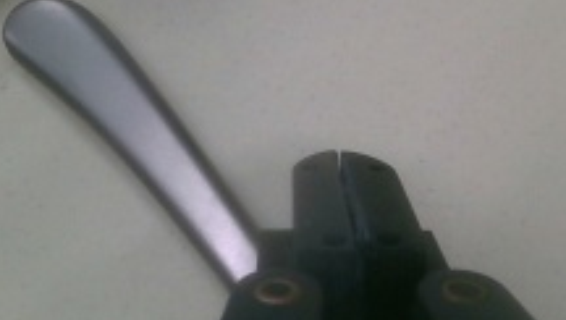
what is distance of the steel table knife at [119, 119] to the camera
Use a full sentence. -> From the viewpoint of this photo, the steel table knife at [119, 119] is 11.7 cm away.
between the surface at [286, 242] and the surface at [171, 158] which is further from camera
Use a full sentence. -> Out of the surface at [286, 242] and the surface at [171, 158], the one further from the camera is the surface at [171, 158].
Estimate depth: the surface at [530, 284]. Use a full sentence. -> The estimated depth of the surface at [530, 284] from the camera is 11.1 cm.
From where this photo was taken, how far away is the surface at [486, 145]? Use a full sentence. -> The distance from the camera to the surface at [486, 145] is 11.9 cm.
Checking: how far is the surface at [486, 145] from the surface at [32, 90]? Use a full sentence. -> In the real scene, the surface at [486, 145] and the surface at [32, 90] are separated by 9.8 cm, point to point.
